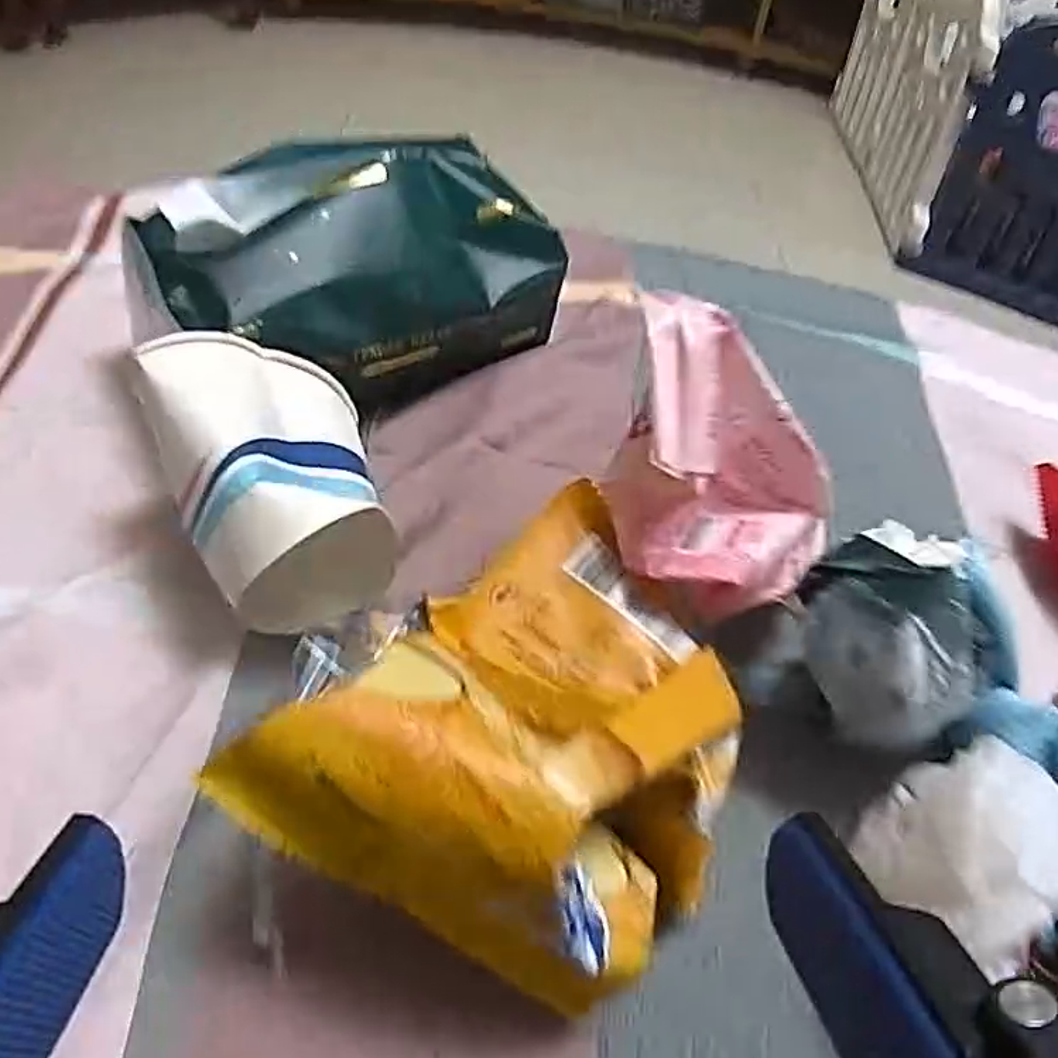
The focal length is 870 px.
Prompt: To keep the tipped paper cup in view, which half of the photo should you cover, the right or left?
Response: Right

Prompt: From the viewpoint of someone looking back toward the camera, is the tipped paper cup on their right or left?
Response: Right

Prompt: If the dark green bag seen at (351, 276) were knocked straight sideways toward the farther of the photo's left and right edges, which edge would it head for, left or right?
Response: Right

